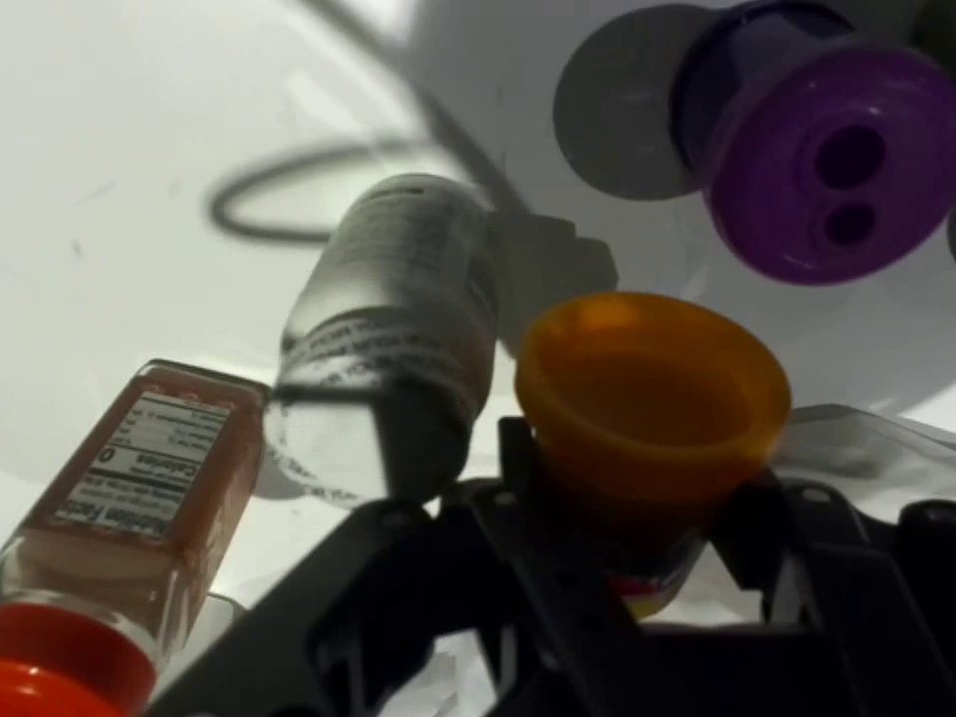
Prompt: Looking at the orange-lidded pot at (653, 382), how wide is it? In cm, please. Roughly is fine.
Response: 5 cm

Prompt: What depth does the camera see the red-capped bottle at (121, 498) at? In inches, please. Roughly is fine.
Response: 7 in

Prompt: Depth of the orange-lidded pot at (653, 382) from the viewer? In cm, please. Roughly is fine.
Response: 15 cm

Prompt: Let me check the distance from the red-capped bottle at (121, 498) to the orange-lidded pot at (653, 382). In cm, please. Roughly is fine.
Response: 14 cm

